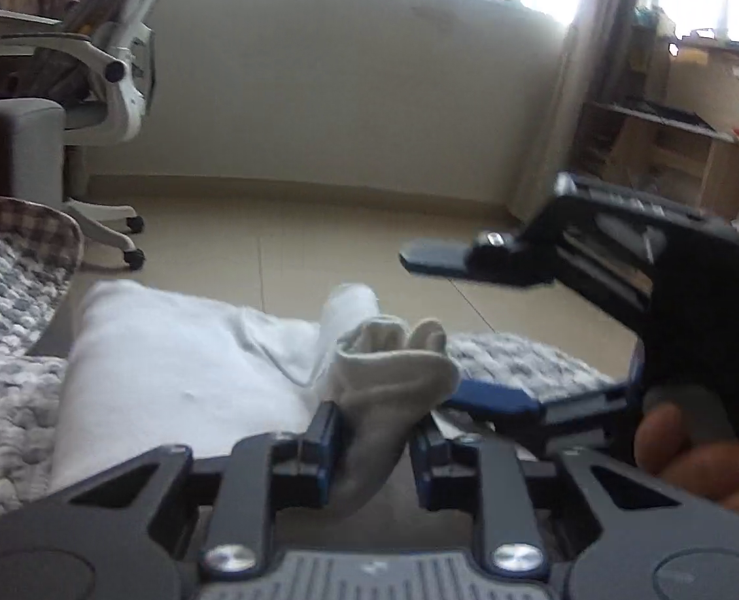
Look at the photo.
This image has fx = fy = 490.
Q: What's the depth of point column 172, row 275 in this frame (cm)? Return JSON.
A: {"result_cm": 130.7}
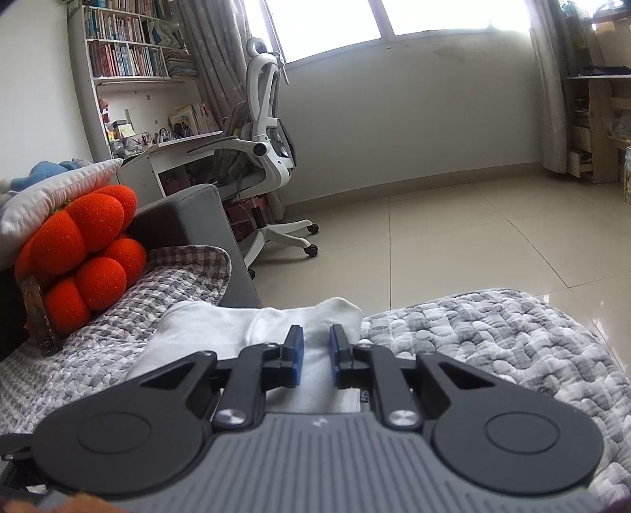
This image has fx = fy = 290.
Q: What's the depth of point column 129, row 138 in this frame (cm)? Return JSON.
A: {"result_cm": 115.0}
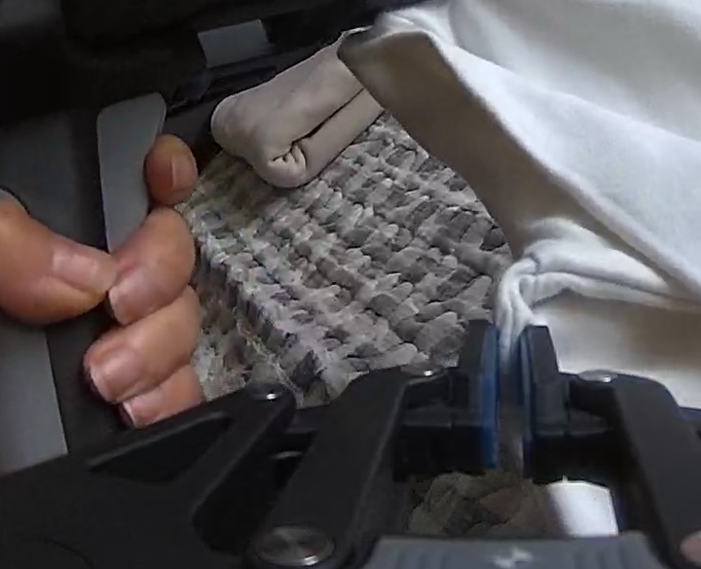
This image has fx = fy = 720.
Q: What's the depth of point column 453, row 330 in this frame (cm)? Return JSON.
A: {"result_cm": 32.9}
